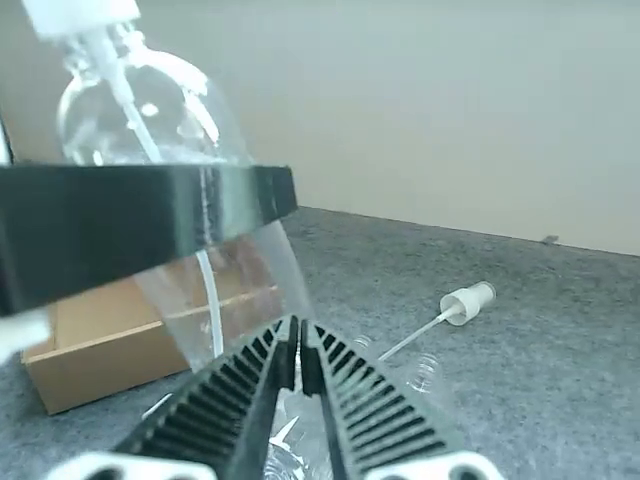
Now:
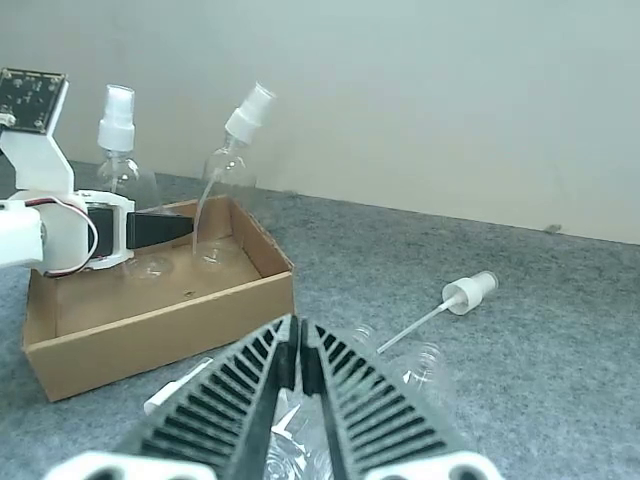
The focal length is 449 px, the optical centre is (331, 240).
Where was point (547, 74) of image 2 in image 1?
[542, 87]
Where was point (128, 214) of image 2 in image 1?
moved
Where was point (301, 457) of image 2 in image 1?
[299, 469]
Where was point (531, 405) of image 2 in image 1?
[529, 416]
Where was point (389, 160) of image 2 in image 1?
[387, 172]
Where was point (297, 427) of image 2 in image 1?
[295, 439]
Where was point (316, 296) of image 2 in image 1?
[315, 307]
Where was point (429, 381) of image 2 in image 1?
[427, 392]
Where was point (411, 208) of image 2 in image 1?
[409, 219]
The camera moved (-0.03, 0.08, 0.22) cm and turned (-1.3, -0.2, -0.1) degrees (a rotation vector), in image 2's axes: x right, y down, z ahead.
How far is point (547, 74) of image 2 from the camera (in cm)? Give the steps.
Match in image 1: (542, 87)
Lens distortion: small
With the camera's turn undone = (542, 87) rotated by (1.3, 0.2, 0.1) degrees = (546, 76)
Disparity in y = 76 − 74 = 2 px, too small to triangulate
Depth by eye ≈ 35.7 cm
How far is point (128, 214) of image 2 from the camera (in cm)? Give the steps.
Match in image 1: it moved, so can't triangulate
Depth by eye ≈ 29.1 cm
